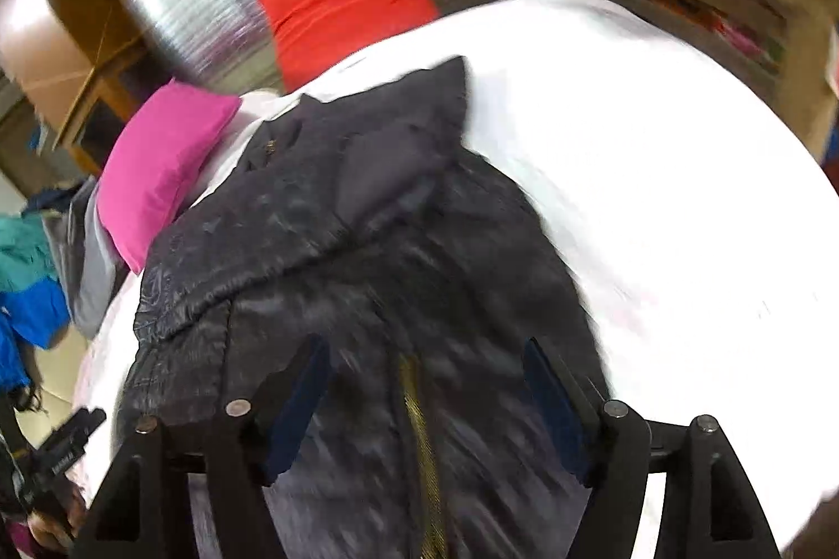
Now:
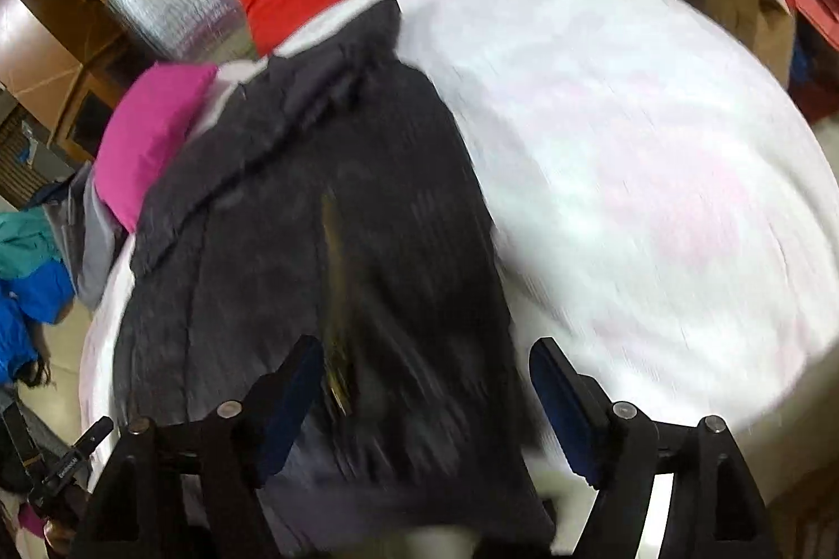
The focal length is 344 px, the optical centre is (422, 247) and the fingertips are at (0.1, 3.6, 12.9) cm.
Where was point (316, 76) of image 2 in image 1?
[379, 168]
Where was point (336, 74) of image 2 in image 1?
[409, 176]
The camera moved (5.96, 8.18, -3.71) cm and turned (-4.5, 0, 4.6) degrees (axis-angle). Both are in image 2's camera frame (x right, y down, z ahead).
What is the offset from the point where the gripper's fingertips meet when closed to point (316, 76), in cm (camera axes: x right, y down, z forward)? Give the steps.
Same point in image 1: (379, 168)
Lens distortion: too large to triangulate
Depth ≈ 25.7 cm
Right of the camera ≈ -9.1 cm
Down from the camera ≈ -14.6 cm
Offset = (right, down, depth) - fingertips = (-9.1, -14.6, 25.7) - (0.1, 3.6, 12.9) = (-9.2, -18.2, 12.8) cm
Would closing now pinch that exact spot? no
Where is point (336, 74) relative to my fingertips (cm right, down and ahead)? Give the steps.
Same point in image 1: (409, 176)
Lens distortion: too large to triangulate
Depth ≈ 25.4 cm
Right of the camera ≈ -7.2 cm
Down from the camera ≈ -14.5 cm
Offset = (right, down, depth) - fingertips = (-7.2, -14.5, 25.4) - (0.1, 3.6, 12.9) = (-7.3, -18.1, 12.5) cm
Would closing now pinch that exact spot? no
